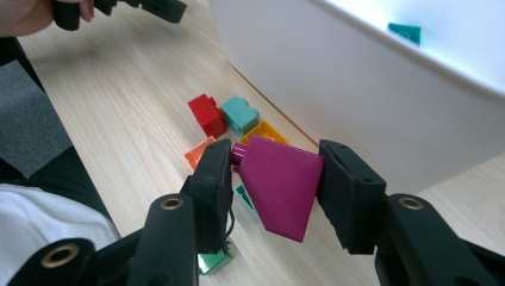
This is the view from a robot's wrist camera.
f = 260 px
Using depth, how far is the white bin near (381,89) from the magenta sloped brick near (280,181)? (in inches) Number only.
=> 3.0
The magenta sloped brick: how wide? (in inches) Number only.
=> 1.0
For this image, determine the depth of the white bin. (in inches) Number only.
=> 5.0
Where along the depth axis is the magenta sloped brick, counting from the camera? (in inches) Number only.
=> 3.6
